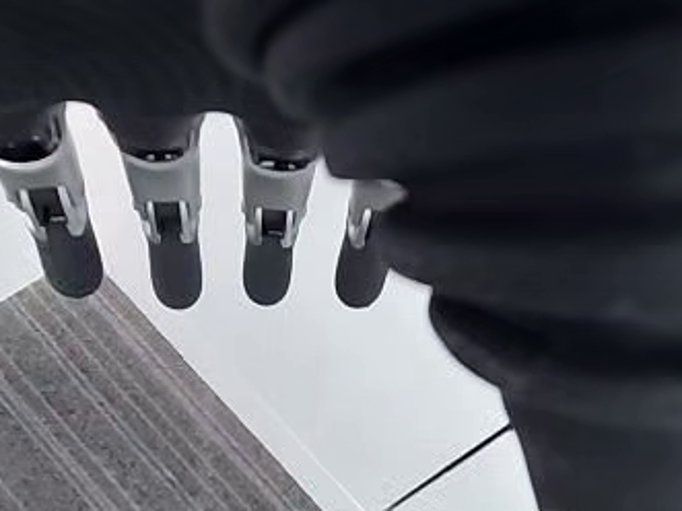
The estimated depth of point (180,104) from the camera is 8.9 centimeters.
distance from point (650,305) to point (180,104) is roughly 6.5 centimeters
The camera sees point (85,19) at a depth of 7.4 centimeters.
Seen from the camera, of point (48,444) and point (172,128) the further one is point (48,444).
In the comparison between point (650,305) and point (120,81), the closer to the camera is point (650,305).
